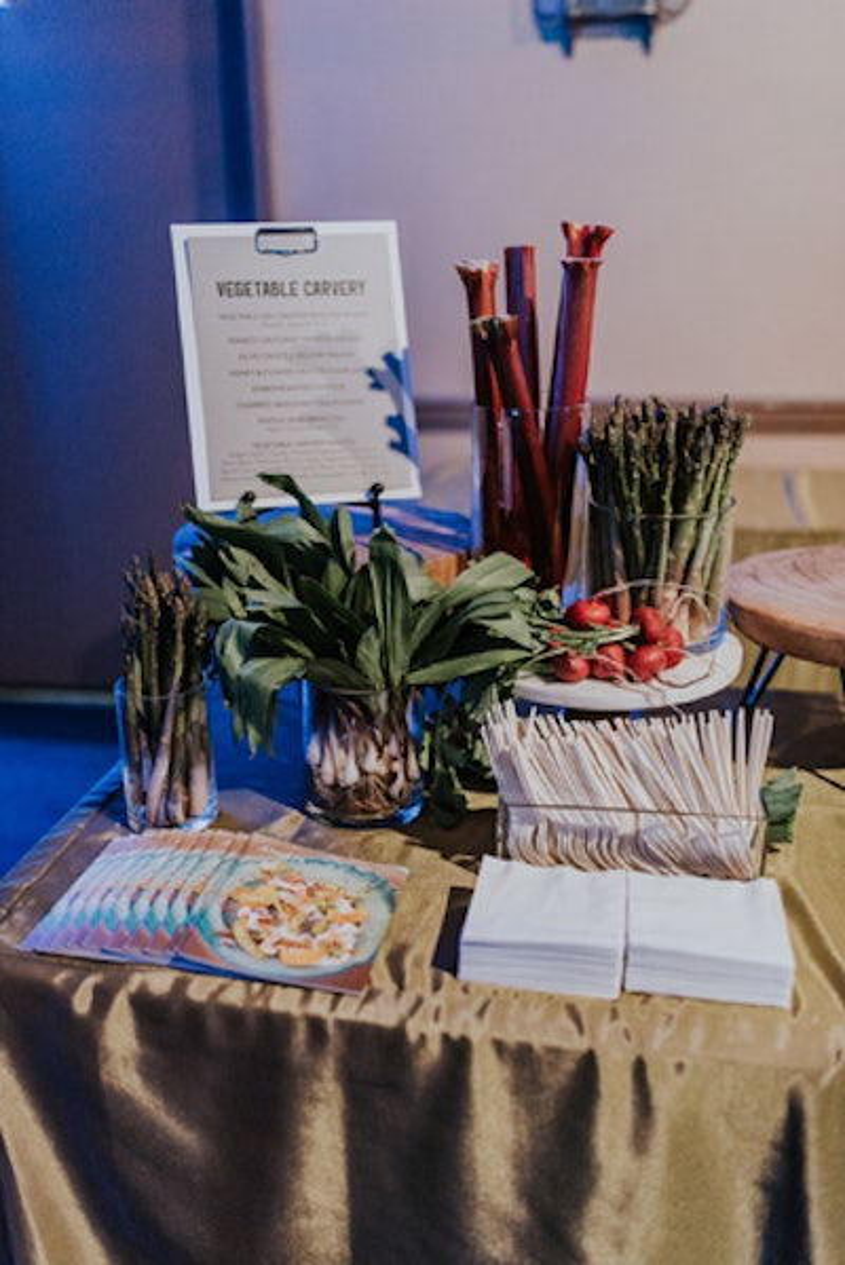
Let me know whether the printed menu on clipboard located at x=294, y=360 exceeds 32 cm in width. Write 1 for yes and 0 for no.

0

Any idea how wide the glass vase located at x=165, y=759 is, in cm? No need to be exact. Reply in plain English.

For the glass vase located at x=165, y=759, the width is 7 cm.

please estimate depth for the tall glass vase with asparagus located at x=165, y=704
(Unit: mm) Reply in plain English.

The tall glass vase with asparagus located at x=165, y=704 appears at a camera distance of 1464 mm.

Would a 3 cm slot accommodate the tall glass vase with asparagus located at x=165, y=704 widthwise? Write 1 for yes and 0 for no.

0

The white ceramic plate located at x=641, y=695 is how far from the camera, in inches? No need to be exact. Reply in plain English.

The distance between the lens and the white ceramic plate located at x=641, y=695 is 59 in.

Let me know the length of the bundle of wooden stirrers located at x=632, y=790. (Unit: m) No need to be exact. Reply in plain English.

From one end to the other, the bundle of wooden stirrers located at x=632, y=790 is roughly 0.20 m.

